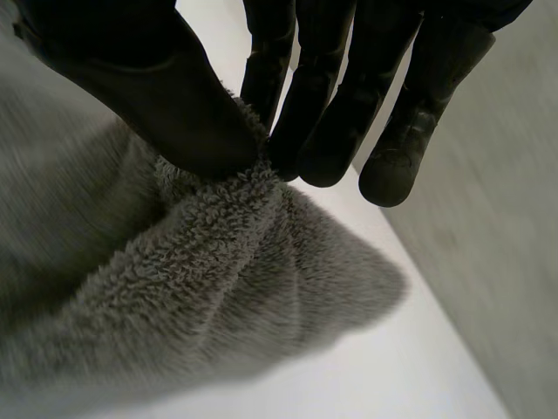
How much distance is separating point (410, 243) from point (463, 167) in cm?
15.6

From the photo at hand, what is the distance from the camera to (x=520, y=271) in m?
0.529

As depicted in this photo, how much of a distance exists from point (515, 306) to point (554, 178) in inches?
8.04

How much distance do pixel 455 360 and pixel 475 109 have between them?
1.269 ft

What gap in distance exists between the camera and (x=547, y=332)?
51.3cm

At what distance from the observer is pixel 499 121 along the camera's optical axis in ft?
1.761

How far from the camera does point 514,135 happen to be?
0.526 meters

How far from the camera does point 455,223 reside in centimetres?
57.8

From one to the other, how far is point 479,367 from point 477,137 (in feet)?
1.166

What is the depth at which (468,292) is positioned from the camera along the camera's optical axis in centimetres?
57.0

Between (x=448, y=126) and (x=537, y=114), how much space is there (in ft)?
0.397

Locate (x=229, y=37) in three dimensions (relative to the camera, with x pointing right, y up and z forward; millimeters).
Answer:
(-83, 302, 612)

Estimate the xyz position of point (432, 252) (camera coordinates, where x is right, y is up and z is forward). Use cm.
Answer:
(27.4, -8.1, 60.0)

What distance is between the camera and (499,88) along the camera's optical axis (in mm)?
535

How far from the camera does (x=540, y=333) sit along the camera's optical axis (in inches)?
20.35

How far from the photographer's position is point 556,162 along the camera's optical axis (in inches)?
19.62

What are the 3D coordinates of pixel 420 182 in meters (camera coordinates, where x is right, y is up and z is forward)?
(0.256, 0.042, 0.607)

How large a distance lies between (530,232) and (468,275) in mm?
113
